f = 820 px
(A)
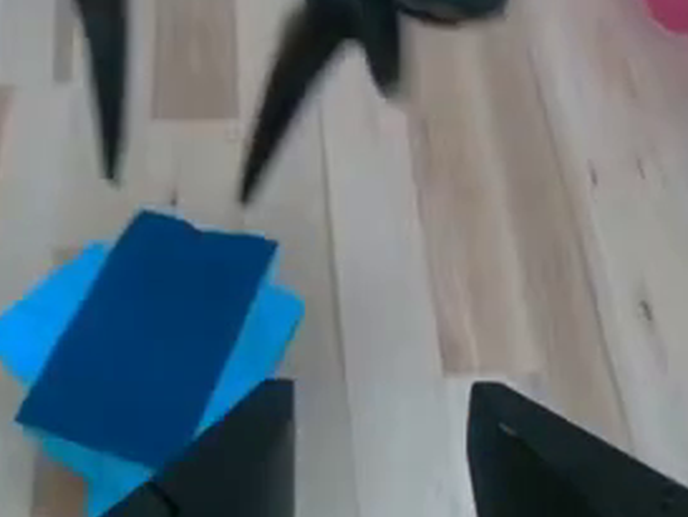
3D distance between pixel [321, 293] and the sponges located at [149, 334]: 103 mm
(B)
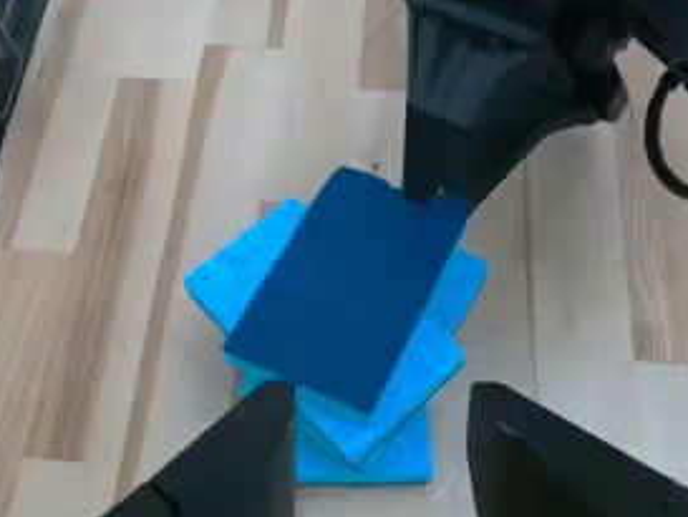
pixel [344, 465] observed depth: 341 mm
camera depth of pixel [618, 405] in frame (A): 379 mm
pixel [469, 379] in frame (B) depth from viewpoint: 375 mm
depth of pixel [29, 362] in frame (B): 380 mm
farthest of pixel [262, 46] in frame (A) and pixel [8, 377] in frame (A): pixel [262, 46] in frame (A)
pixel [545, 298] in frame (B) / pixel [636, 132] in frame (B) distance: 115 mm
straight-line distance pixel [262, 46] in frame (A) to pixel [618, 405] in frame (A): 270 mm
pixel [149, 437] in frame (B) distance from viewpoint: 362 mm
